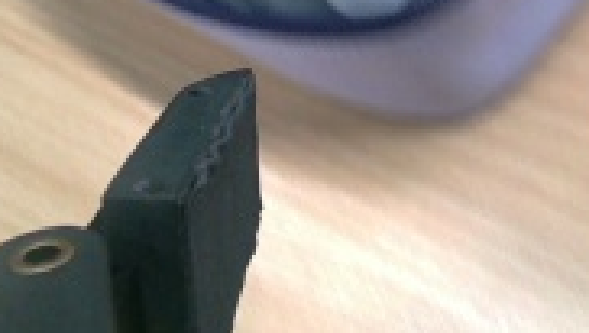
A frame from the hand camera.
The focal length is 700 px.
Q1. Which is further into the scene, the spot at 370,143 or the spot at 380,315?
A1. The spot at 370,143.

Q2. Is the gap between the camera and the spot at 121,227 smaller than 30mm? Return a boolean.
A2. False

Q3. Distance of the spot at 334,324 from the lens?
A3. 154mm.

Q4. What is the depth value of the spot at 46,30?
A4. 227mm.

Q5. Is the spot at 156,92 or is the spot at 360,79 the farther one from the camera?
A5. The spot at 156,92.

